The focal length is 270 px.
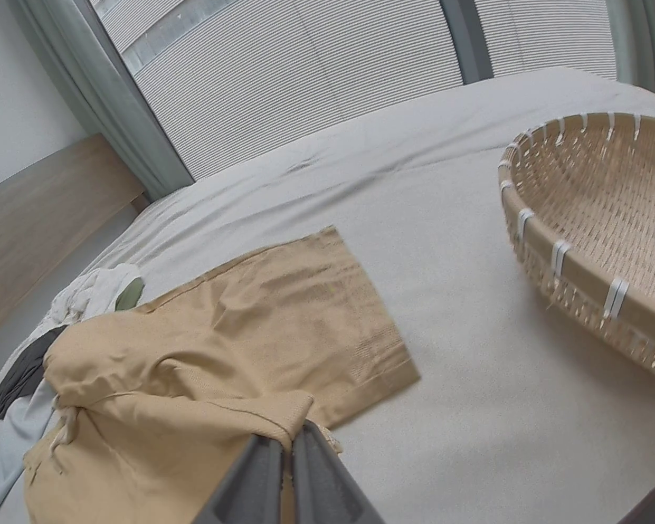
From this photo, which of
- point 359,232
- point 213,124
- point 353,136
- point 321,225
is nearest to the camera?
point 359,232

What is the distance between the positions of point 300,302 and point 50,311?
0.628m

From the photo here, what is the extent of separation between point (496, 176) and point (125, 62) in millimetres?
1562

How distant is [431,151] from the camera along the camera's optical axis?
1.445ft

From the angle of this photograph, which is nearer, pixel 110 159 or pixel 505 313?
pixel 505 313

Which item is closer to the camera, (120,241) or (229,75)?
(120,241)

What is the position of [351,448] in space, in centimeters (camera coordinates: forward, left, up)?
(14.4, -1.8, -11.1)

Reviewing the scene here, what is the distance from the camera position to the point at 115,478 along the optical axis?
14.2 centimetres

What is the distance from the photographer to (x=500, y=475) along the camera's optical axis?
0.103m

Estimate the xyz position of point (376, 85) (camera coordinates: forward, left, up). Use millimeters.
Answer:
(1012, -217, 713)

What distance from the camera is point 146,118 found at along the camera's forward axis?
3.292 ft

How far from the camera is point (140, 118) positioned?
97.4 cm

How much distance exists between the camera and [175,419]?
0.371 ft

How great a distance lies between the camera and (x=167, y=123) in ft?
3.642

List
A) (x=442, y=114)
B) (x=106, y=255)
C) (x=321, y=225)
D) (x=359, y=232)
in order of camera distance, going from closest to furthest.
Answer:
(x=359, y=232) < (x=321, y=225) < (x=442, y=114) < (x=106, y=255)

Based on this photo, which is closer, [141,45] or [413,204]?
[413,204]

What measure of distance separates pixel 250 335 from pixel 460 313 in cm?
18.0

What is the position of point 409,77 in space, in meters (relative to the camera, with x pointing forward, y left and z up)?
(0.984, -0.349, 0.741)

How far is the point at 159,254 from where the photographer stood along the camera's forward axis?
0.544 meters

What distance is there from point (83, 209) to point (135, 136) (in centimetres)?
41.5

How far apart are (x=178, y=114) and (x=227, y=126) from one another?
0.259m

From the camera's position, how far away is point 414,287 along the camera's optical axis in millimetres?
228

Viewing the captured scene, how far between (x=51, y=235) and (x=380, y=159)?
1.140 metres
